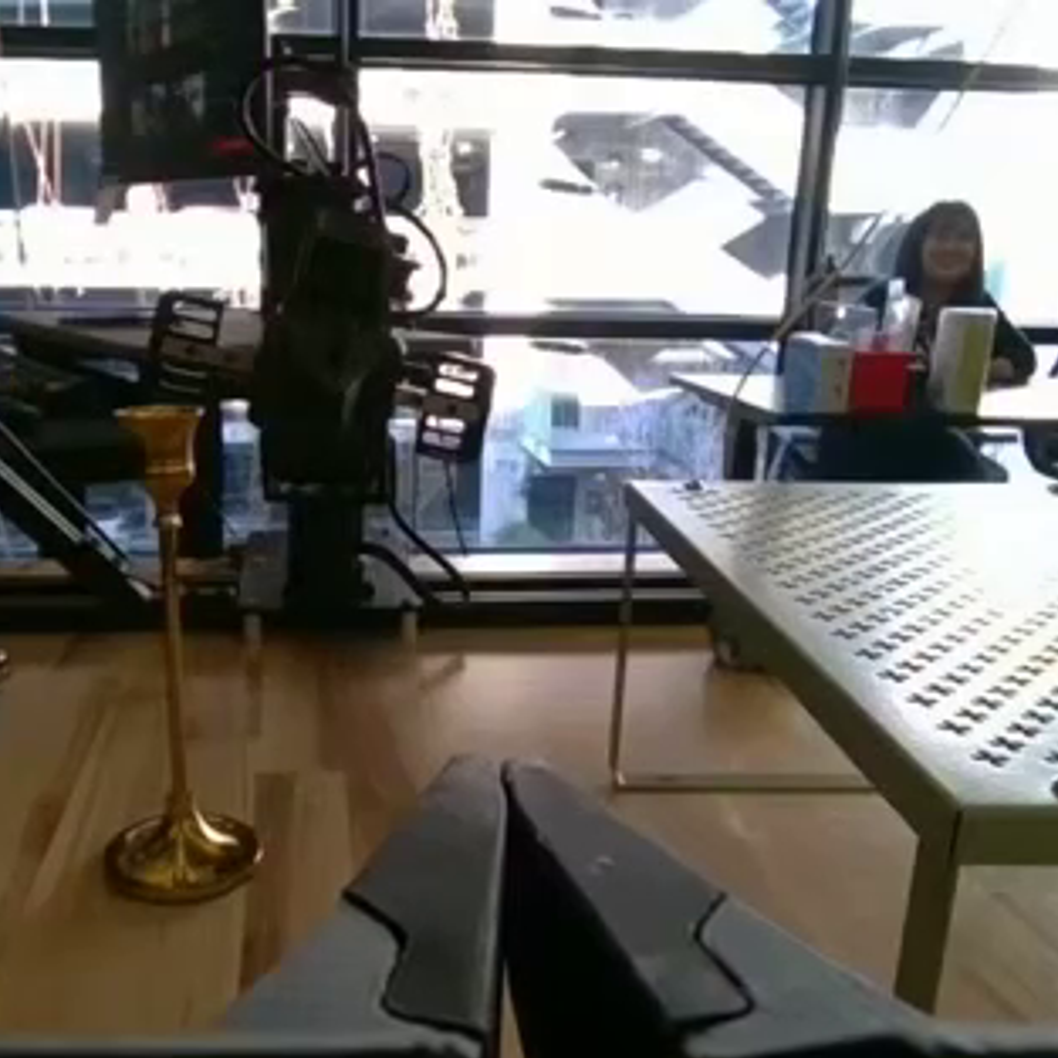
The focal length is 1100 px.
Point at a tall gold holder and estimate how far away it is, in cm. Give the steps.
Position in the image: (180, 856)
Endpoints: (182, 407), (182, 900)
Size in the image = 900 - 407 = 493 px
Real size: about 19.8 cm
Distance = focal length * real size / size in the image = 1100 * 19.8 / 493 = 44.2 cm
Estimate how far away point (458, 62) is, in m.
3.19
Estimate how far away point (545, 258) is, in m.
3.34
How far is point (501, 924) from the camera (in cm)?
8.2
